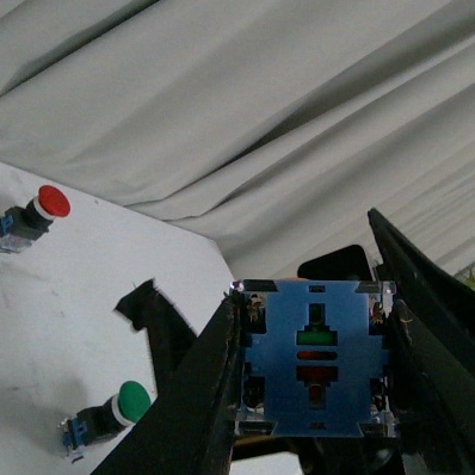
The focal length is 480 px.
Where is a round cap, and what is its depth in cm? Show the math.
Pixel: (53, 201)
Edges: (38, 201), (68, 201)
Apparent size = 68 - 38 = 30 px
Physical size ≈ 2.9 cm
Distance from the camera = focal length * physical size / apparent size = 480 * 2.9 / 30 = 46.4 cm
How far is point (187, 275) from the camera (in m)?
0.836
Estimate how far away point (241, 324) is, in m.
0.092
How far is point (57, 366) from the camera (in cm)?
45.0
